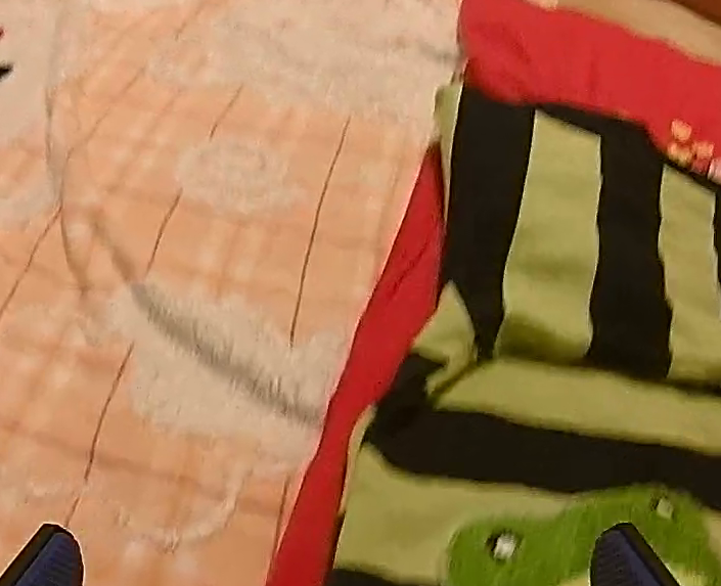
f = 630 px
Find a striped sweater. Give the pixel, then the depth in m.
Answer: column 672, row 365, 0.263 meters
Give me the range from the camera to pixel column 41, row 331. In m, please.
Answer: 0.250
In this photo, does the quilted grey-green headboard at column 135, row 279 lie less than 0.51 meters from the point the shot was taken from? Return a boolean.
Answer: Not in this picture
